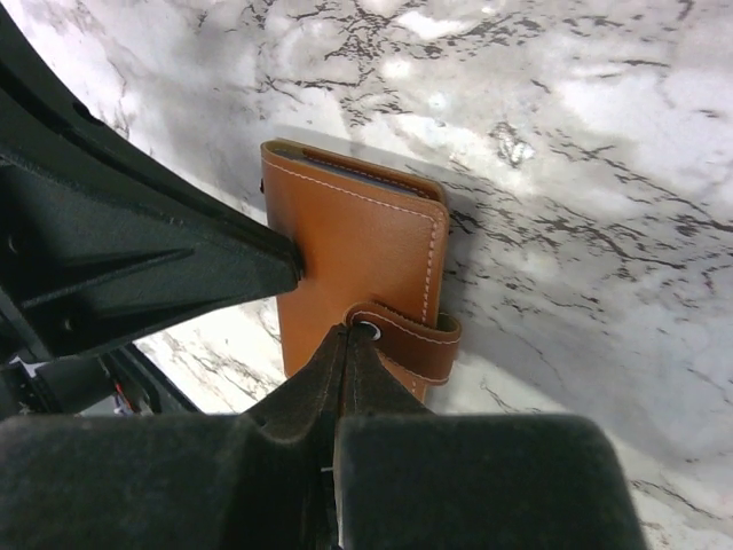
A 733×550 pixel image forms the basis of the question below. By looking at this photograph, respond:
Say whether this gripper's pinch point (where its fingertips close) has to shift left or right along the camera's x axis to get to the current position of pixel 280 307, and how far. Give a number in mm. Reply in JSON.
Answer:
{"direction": "left", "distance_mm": 32}

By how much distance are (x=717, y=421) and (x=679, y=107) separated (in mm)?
74

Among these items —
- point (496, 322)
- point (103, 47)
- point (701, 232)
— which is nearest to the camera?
point (701, 232)

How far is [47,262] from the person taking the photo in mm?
134

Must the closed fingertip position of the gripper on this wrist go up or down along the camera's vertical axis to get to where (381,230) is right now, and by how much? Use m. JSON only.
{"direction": "up", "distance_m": 0.034}

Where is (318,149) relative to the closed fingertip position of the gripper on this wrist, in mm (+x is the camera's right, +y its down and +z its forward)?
(-12, -64, 6)

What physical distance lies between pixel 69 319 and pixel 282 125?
9.7cm

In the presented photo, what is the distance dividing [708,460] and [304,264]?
0.131 metres

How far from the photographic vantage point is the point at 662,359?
109 millimetres

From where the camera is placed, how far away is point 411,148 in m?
0.131

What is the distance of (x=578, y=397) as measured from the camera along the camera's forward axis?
0.128 meters

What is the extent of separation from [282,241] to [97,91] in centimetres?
18.0

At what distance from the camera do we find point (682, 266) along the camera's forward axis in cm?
9.8

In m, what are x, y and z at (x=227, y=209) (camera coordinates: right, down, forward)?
(-0.048, -0.023, 0.152)

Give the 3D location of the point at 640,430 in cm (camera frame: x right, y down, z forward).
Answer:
(7.3, 4.1, 12.0)

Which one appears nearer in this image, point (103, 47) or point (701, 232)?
point (701, 232)

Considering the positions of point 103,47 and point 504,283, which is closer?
point 504,283

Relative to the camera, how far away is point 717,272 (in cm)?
9.4

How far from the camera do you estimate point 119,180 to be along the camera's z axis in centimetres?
12.7

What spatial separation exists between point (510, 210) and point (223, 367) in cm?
23.4

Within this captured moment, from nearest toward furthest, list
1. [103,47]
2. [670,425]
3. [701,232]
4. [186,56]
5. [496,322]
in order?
[701,232]
[670,425]
[496,322]
[186,56]
[103,47]

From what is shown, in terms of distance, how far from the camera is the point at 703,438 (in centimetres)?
11.0

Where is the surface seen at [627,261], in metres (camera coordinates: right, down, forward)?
(0.061, -0.004, 0.105)

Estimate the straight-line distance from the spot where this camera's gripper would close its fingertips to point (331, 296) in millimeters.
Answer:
19

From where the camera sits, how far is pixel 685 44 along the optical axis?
0.083 metres

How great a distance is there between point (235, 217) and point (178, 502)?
130mm

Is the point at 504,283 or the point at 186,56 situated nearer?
the point at 504,283
